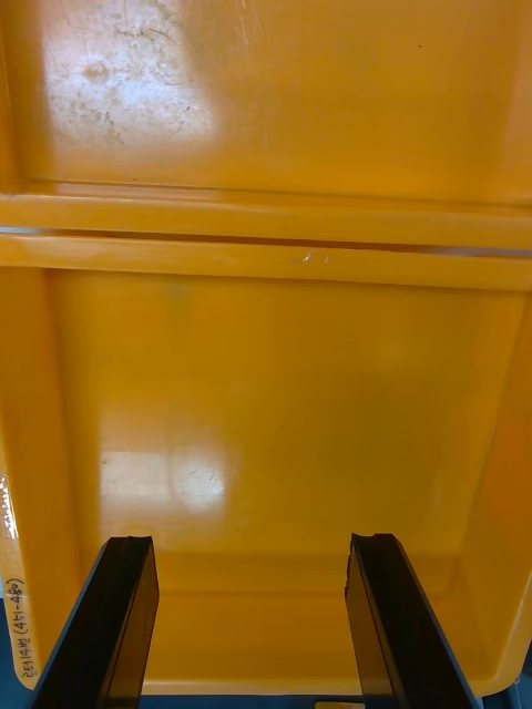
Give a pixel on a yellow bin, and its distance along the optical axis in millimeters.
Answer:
[267,388], 290 millimeters

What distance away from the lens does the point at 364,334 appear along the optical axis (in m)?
0.280

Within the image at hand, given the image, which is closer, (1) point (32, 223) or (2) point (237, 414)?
(1) point (32, 223)

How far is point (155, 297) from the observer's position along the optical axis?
267 mm

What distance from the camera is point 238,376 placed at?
11.29 inches

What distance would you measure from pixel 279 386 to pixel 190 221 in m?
0.135

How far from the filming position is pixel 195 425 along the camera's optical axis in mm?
298

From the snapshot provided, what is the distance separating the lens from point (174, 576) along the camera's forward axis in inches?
13.47

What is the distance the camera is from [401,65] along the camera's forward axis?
0.755 feet

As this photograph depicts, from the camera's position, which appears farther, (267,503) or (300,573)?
(300,573)

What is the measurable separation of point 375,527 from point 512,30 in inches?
12.90

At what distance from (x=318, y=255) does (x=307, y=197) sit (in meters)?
0.066

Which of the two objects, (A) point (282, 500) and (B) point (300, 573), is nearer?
(A) point (282, 500)

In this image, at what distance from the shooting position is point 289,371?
0.287 metres

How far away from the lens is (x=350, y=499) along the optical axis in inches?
12.71

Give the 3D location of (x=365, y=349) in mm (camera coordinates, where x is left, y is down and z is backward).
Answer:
(-71, 4, -283)

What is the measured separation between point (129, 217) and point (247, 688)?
31.3cm

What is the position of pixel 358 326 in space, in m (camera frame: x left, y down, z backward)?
(-0.066, -0.011, -0.278)
